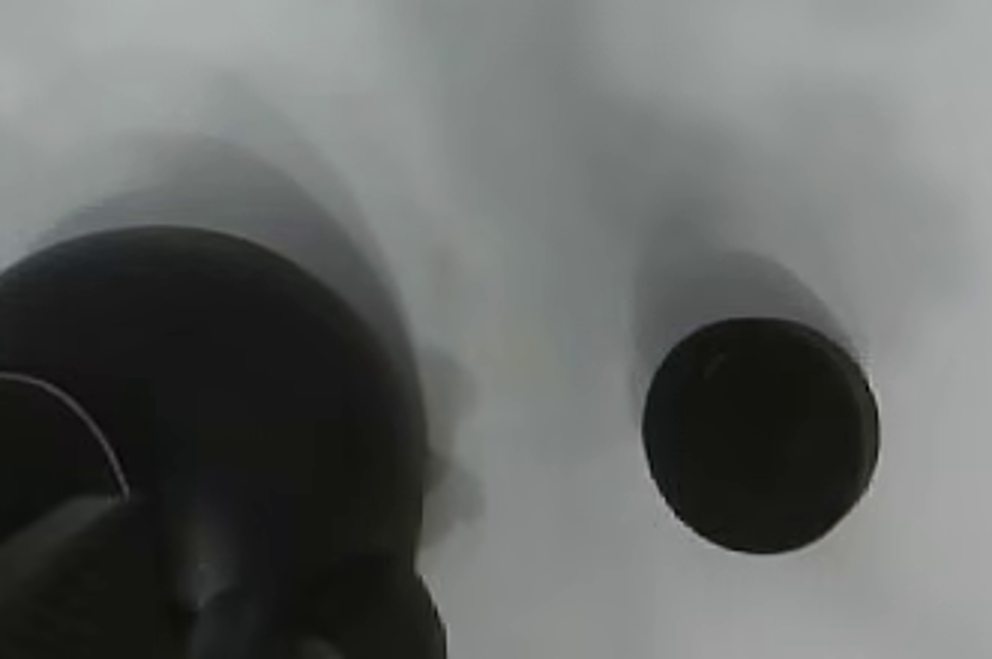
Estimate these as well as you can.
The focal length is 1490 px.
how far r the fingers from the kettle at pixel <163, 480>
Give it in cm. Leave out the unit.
20.7
